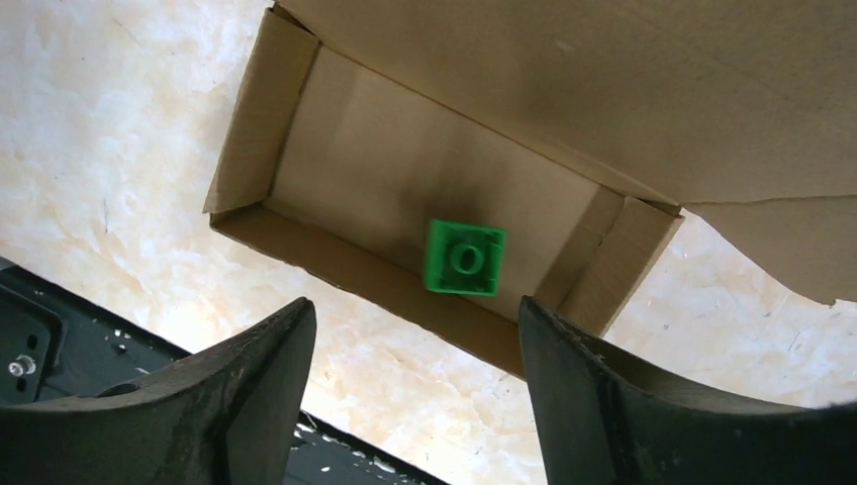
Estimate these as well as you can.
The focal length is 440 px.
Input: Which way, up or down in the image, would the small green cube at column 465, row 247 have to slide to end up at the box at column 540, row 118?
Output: up
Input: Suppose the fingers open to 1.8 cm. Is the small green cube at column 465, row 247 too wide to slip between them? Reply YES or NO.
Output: YES
